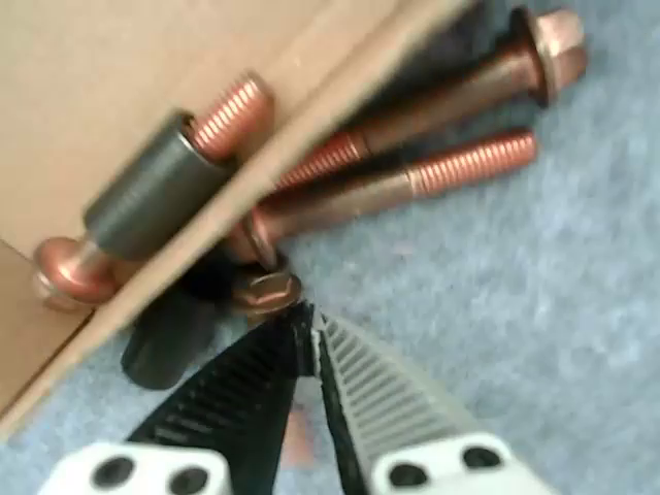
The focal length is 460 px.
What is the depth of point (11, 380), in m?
0.110
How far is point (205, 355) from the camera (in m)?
0.146
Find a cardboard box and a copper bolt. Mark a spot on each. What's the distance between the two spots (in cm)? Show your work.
Cardboard box: pixel (95, 72), depth ≈ 10.9 cm
Copper bolt: pixel (287, 213), depth ≈ 12.0 cm
Gap in the image plane ≈ 5.4 cm
Depth gap = 12.0 - 10.9 = 1.1 cm
Total distance = √(gap in the image plane² + depth gap²) = √(5.4² + 1.1²) = 5.5 cm
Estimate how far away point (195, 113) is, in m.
0.111
